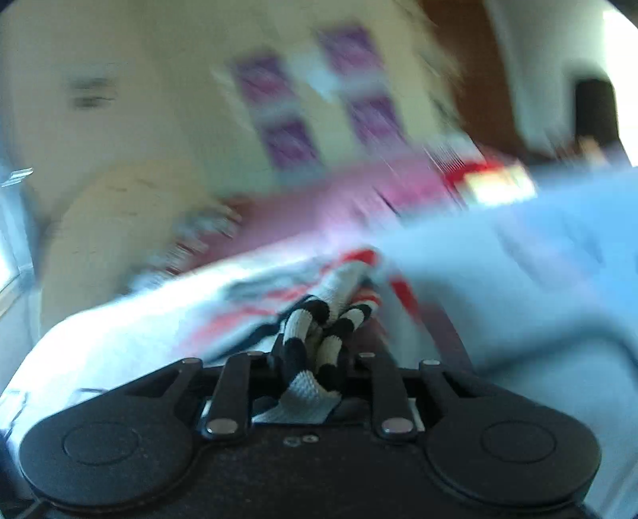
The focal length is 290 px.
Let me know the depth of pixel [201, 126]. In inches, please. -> 90.0 inches
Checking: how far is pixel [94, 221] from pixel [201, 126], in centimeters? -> 156.6 centimeters
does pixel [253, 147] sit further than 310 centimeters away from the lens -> No
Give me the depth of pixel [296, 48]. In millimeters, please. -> 1941 millimeters
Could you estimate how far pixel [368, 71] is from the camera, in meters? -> 2.054 meters
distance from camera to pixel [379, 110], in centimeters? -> 224.1 centimeters
